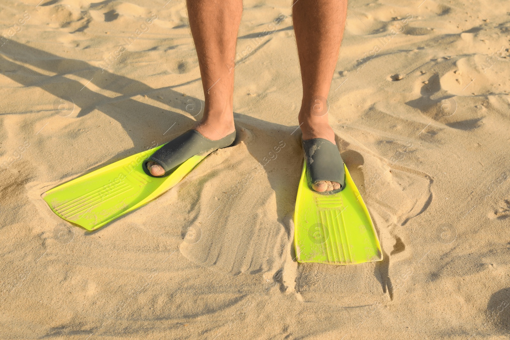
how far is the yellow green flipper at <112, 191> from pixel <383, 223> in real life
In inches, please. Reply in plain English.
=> The distance separating pixel <383, 223> and the yellow green flipper at <112, 191> is roughly 24.5 inches.
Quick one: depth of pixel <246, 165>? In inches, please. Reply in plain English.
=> From the lens, pixel <246, 165> is about 46.4 inches away.
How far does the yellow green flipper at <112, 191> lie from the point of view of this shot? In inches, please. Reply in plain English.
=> Along the camera's viewing axis, the yellow green flipper at <112, 191> is 43.9 inches out.
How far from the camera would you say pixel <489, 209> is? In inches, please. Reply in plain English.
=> Pixel <489, 209> appears at a camera distance of 42.3 inches.
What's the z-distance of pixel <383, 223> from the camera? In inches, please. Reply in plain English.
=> The image puts pixel <383, 223> at a depth of 41.9 inches.
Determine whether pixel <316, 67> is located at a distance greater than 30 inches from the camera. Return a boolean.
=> true
